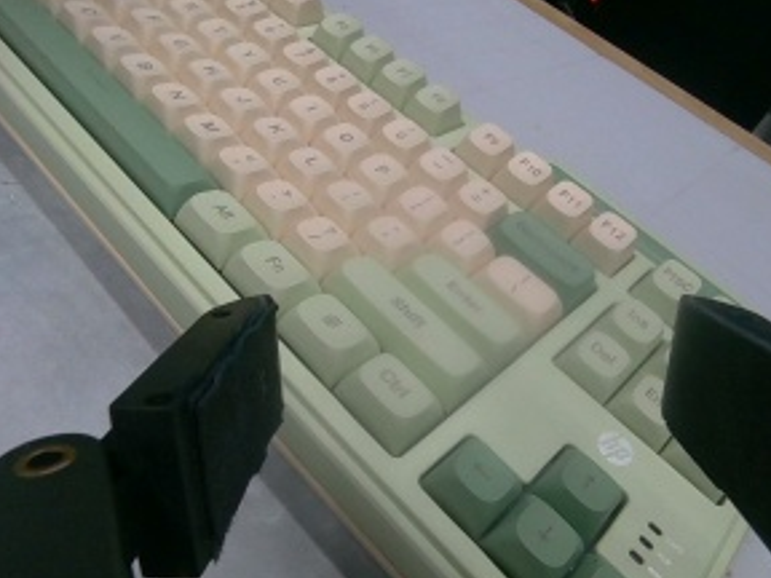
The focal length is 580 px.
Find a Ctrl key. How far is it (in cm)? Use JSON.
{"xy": [384, 392], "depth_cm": 13.9}
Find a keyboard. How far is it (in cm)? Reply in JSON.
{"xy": [277, 164], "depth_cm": 18.8}
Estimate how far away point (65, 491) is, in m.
0.06
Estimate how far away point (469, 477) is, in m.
0.13
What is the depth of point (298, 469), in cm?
14.6
